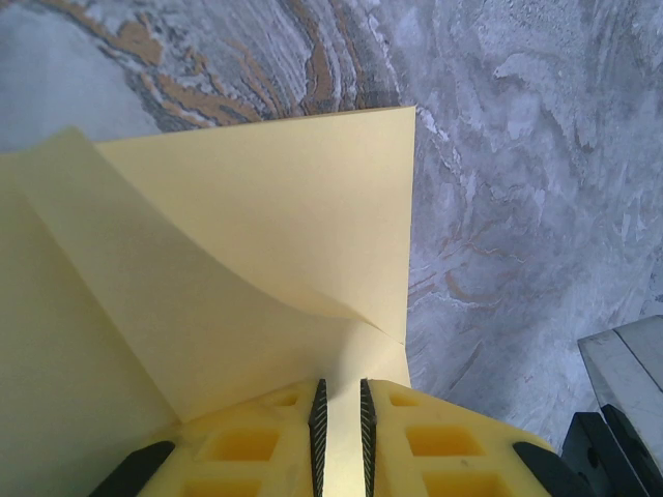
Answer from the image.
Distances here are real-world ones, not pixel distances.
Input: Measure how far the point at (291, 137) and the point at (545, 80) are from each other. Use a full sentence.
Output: The direct distance between the point at (291, 137) and the point at (545, 80) works out to 4.6 inches.
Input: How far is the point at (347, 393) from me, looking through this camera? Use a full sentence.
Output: In camera coordinates, the point at (347, 393) has a depth of 3.9 inches.
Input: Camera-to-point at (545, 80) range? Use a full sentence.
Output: The z-distance from the camera to the point at (545, 80) is 5.6 inches.
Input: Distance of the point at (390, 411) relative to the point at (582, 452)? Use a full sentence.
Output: The point at (582, 452) and the point at (390, 411) sit about 4.7 inches from each other.
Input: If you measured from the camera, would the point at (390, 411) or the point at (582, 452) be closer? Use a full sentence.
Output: Of the point at (390, 411) and the point at (582, 452), the shallower in depth is the point at (390, 411).
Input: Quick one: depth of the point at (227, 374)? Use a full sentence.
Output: The point at (227, 374) is at a depth of 2.9 inches.
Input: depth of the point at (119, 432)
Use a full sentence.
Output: Measured from the camera, the point at (119, 432) is 2.4 inches away.
